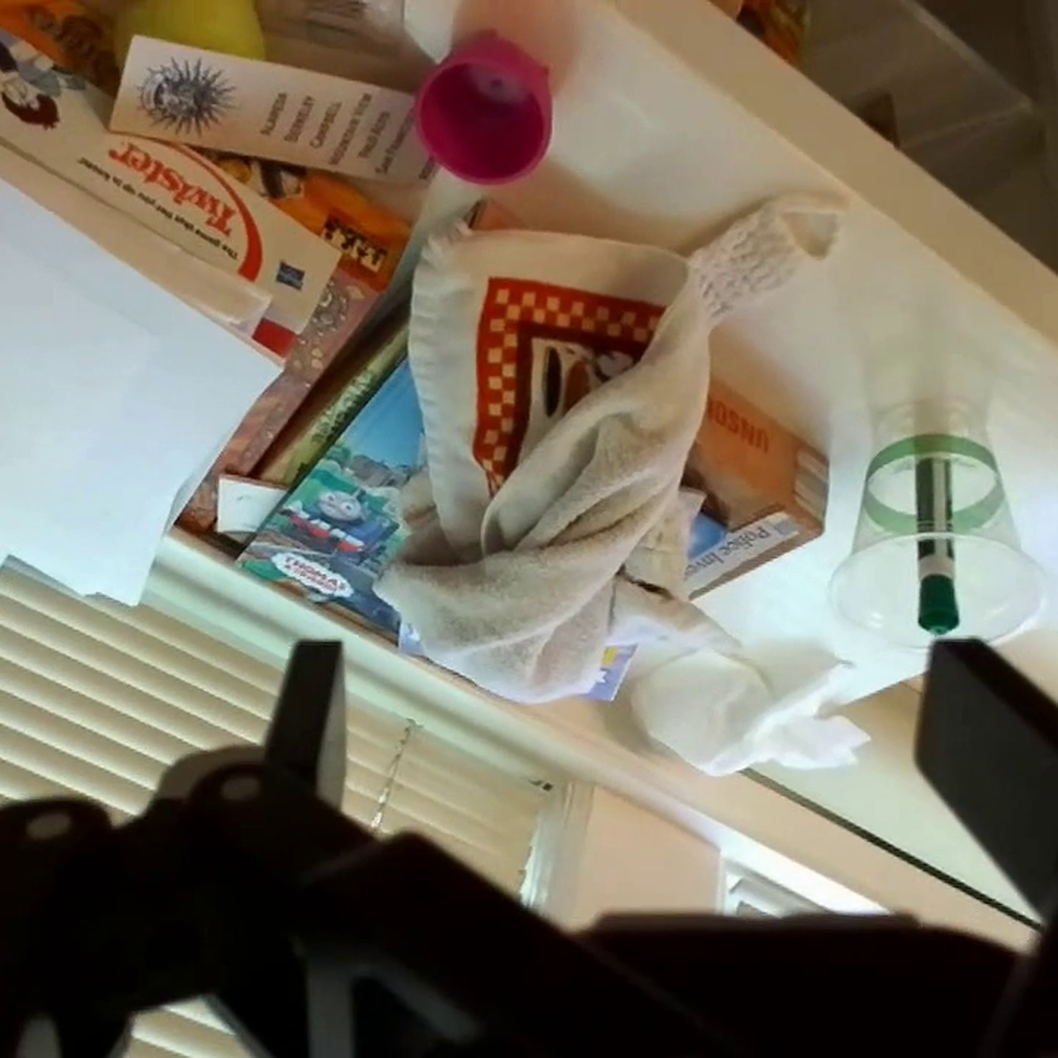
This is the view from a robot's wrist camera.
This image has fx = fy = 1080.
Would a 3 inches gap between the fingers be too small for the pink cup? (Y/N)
N
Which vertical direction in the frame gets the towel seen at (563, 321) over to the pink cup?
up
